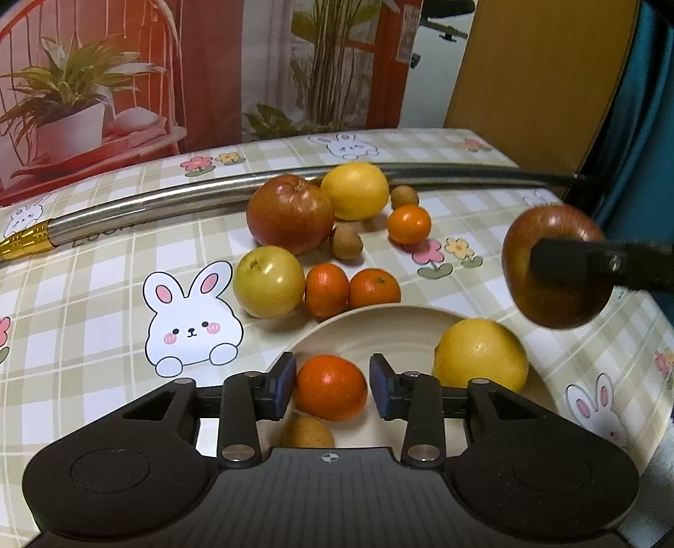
Relative position in the image: is the large yellow citrus right or left of the yellow-green apple seen at (x=268, y=281)? Answer: right
Compared with the small brown fruit seen at (x=307, y=432), is the red apple seen at (x=291, y=215) farther from the camera or closer to it? Answer: farther
The yellow-green apple seen at (x=268, y=281) is fixed in place; which horizontal direction should the plate seen at (x=379, y=326) be shifted to reach it? Answer: left
Within the camera frame, is the mandarin situated up or down from the red apple seen at (x=291, y=215)? Answer: down
With the large yellow citrus as reference, answer right or left: where is the mandarin in the image? Answer: left
The red apple seen at (x=291, y=215) is where the large yellow citrus has to end up. Which way does it move, left or right? Answer: left
camera-relative depth of the mandarin versus the red apple seen at (x=291, y=215): farther or closer? Answer: closer
